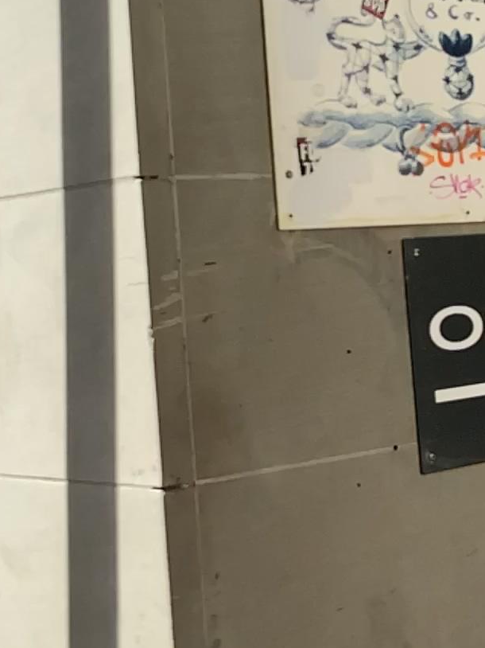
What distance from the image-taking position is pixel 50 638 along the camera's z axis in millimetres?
2140

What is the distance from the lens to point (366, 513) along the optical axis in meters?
2.09

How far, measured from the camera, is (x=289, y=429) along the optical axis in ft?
6.60

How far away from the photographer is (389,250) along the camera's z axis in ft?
6.95

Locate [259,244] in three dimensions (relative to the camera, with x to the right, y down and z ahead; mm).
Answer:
(26, -124, 1982)

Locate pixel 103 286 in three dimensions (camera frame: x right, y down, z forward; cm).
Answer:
(-21, -6, 197)

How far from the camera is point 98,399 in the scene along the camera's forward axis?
6.57 feet

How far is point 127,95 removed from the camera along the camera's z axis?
190 cm

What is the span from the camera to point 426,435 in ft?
7.05

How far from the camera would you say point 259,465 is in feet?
6.51

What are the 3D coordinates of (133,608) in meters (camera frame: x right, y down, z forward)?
(-0.16, 0.42, 1.95)

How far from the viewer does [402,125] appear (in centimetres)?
213
